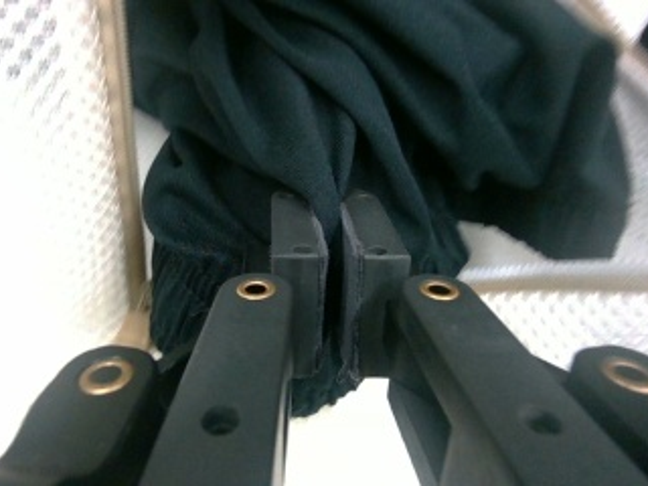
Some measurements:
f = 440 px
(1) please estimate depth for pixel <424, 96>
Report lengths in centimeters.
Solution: 11.8 centimeters
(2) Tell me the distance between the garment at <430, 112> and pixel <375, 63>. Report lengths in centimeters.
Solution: 2.0 centimeters
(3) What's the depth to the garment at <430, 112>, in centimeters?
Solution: 12.0 centimeters
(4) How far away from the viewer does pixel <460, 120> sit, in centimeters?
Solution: 12.0 centimeters
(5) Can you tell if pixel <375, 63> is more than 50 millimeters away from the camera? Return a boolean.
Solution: true
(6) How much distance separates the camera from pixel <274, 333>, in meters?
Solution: 0.064 meters
